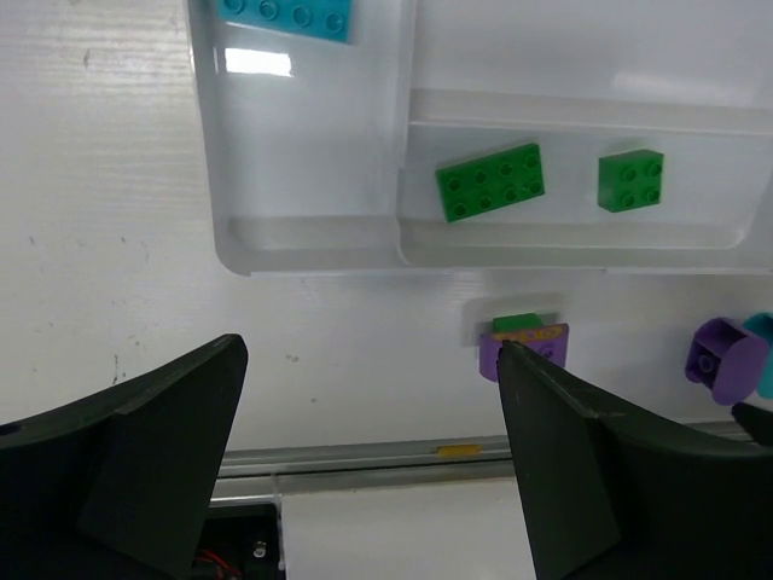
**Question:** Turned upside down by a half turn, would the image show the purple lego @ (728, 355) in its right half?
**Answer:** no

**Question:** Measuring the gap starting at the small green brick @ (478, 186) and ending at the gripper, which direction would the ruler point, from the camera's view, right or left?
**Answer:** left

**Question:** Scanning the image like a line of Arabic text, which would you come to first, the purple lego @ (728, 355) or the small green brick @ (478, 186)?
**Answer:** the purple lego

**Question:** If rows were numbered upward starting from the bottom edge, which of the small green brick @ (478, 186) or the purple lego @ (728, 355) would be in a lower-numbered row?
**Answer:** the purple lego

